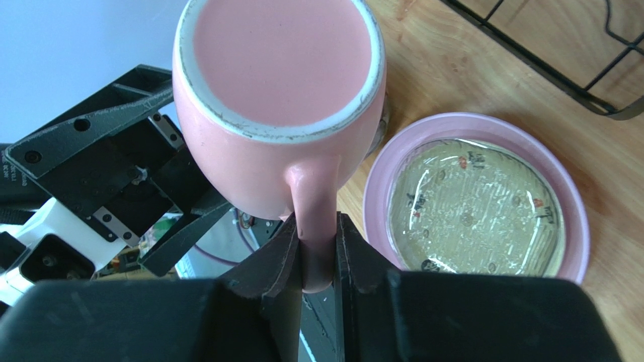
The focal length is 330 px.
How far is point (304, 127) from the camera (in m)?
0.090
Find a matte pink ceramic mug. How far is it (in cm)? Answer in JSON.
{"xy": [278, 61], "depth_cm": 9.5}
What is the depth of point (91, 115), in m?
0.194
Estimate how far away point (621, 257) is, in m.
0.226
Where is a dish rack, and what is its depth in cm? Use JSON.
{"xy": [575, 89], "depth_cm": 23.4}
